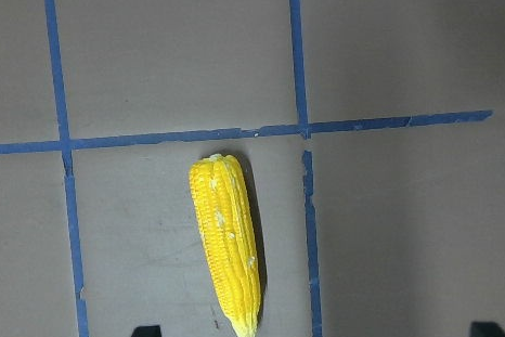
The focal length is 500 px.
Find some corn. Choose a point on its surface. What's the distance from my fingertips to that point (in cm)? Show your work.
Where the fingertips would meet: at (311, 336), depth ≈ 16.0 cm
Corn: at (218, 185), depth ≈ 45.9 cm
Ahead = object depth − fingertip depth = 45.9 − 16.0 = 29.9 cm
Right of the fingertips ≈ -6.2 cm
Down from the fingertips ≈ -3.0 cm
Total distance = √(ahead² + right² + down²) = √(29.9² + (-6.2)² + (-3.0)²) = 30.7 cm
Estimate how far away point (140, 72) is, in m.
0.497
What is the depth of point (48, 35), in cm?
49.6
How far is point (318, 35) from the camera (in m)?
0.491
